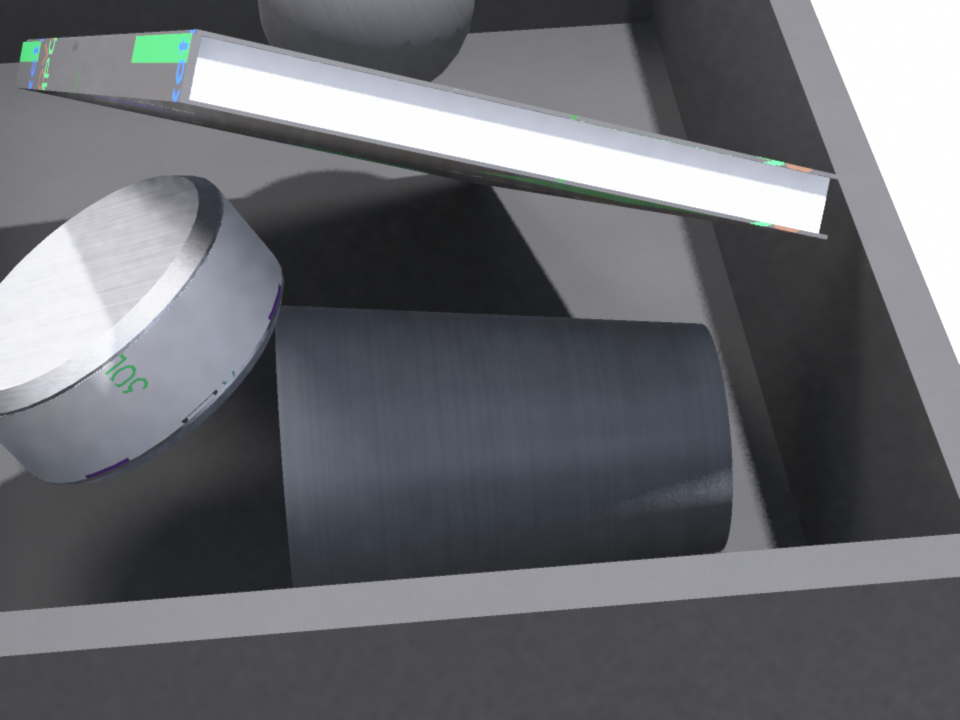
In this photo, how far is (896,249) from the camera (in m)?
0.482

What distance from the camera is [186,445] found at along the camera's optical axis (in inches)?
23.69

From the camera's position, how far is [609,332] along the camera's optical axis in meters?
0.522

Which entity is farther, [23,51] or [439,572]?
[23,51]

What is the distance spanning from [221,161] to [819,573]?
35.9 centimetres

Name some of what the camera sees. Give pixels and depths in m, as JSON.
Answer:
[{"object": "cup", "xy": [496, 442], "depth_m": 0.498}]

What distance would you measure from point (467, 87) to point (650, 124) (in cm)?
7.0

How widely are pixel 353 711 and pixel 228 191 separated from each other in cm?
31.5

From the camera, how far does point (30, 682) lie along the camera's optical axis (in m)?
0.399

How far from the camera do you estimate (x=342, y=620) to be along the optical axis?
0.398 meters

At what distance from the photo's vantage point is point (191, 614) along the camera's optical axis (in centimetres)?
40.0

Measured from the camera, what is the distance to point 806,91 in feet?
1.743

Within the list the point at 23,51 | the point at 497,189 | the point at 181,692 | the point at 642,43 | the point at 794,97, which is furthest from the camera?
the point at 642,43

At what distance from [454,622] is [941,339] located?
0.138 m

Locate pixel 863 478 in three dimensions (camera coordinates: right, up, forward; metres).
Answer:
(0.096, -0.030, 0.500)

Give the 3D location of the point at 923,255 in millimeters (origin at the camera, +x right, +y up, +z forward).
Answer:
(148, 35, 669)

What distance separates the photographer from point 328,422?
0.492 metres
